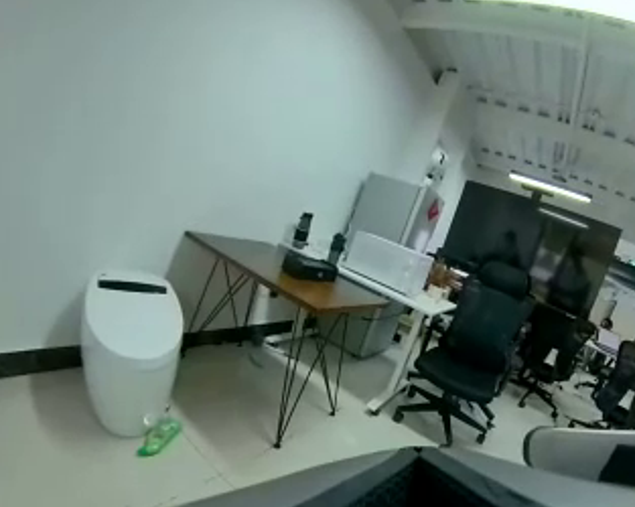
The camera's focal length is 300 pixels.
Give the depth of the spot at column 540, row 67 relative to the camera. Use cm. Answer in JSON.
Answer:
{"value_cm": 199.8}
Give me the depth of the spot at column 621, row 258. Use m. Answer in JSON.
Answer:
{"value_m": 3.317}
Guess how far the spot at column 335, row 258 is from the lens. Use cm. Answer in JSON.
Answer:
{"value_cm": 196.3}
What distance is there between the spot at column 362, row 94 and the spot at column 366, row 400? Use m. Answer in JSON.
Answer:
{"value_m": 2.198}
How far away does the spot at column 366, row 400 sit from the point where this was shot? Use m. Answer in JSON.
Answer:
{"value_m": 1.835}
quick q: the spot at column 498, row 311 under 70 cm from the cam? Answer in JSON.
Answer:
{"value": false}
